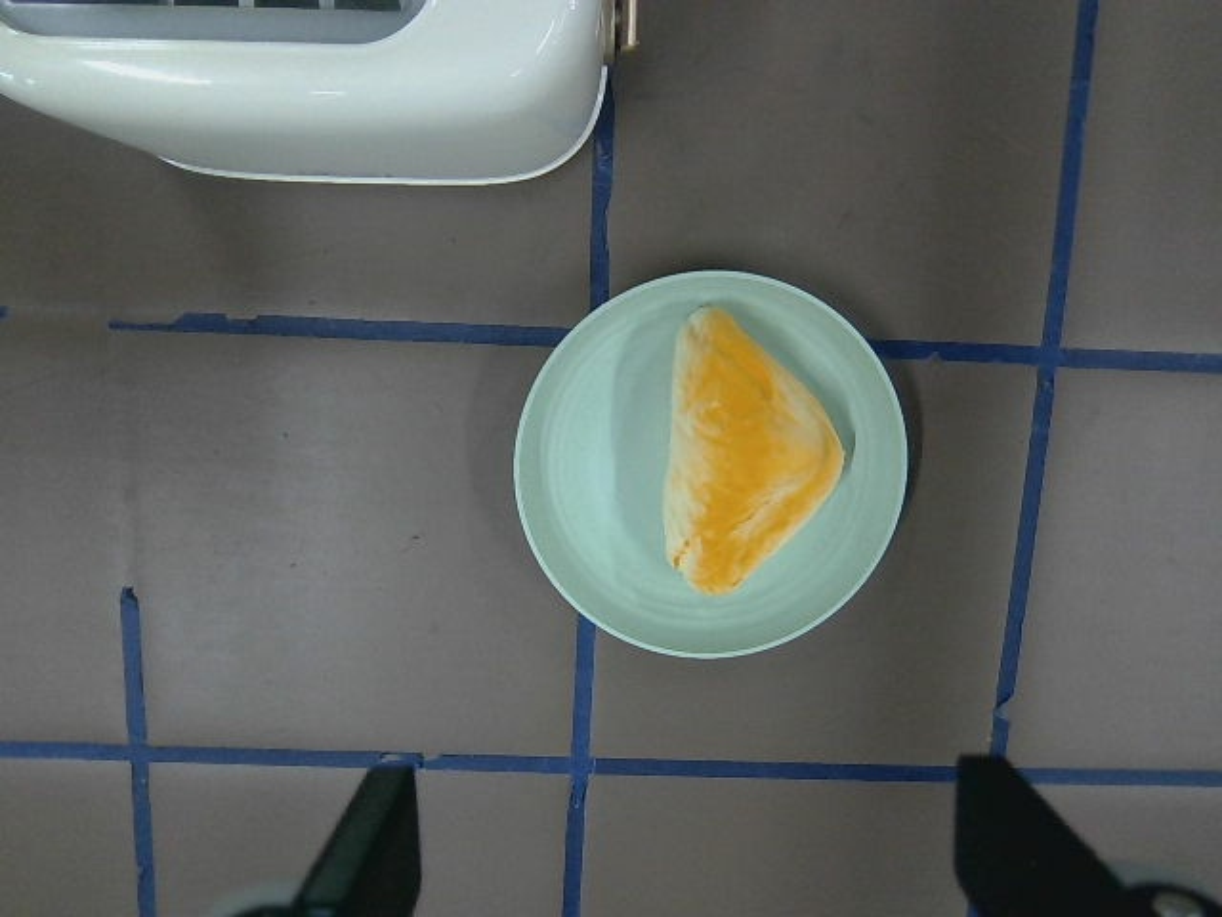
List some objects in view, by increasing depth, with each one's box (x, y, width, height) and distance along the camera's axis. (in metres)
1. white toaster: [0, 0, 634, 183]; 0.285 m
2. golden pastry: [663, 308, 181, 286]; 0.422 m
3. light green plate: [514, 271, 393, 386]; 0.462 m

